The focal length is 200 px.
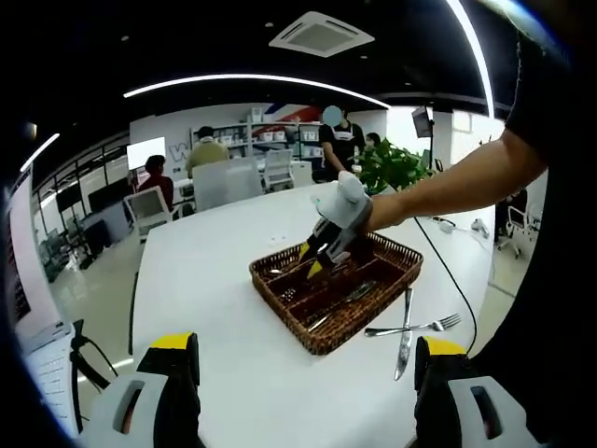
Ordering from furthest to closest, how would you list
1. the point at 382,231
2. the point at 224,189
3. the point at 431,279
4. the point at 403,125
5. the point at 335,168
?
the point at 403,125 > the point at 335,168 > the point at 224,189 > the point at 382,231 > the point at 431,279

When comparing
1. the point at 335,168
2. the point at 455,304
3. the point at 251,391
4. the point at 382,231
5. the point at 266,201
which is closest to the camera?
the point at 251,391

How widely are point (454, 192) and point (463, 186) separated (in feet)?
0.062

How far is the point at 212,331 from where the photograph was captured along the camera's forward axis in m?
0.317

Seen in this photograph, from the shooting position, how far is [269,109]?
4.732m

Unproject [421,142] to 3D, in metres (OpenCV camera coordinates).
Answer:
(3.090, -2.780, 4.316)

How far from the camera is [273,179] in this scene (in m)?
2.891

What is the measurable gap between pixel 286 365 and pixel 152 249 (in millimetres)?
718

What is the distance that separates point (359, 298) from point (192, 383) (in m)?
0.369

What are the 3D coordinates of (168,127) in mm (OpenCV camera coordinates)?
(-3821, -3112, 3606)

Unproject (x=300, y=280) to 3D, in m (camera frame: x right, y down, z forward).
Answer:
(-0.020, 0.085, 0.436)

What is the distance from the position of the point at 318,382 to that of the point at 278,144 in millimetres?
5935

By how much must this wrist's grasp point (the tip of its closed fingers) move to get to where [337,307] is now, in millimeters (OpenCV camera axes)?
(57, 77, 246)

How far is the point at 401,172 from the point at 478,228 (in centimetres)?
45.6

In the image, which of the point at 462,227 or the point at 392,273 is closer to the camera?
the point at 392,273

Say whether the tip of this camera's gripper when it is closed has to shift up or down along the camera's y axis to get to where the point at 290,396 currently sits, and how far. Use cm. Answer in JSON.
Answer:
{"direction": "down", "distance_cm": 16.8}

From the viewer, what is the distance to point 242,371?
251mm

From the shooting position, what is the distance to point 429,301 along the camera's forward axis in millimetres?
363

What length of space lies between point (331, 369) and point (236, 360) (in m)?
0.155

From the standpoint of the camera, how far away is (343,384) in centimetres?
23.3

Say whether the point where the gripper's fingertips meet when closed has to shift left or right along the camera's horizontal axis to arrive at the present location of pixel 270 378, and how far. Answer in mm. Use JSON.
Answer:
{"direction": "left", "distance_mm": 56}

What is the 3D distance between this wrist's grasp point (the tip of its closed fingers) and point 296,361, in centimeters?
20.3

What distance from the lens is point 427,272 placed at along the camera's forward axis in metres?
0.456

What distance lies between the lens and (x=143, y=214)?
1460mm

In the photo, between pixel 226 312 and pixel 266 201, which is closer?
pixel 226 312

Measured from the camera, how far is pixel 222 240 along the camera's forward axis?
659mm

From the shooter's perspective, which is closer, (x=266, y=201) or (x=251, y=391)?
(x=251, y=391)
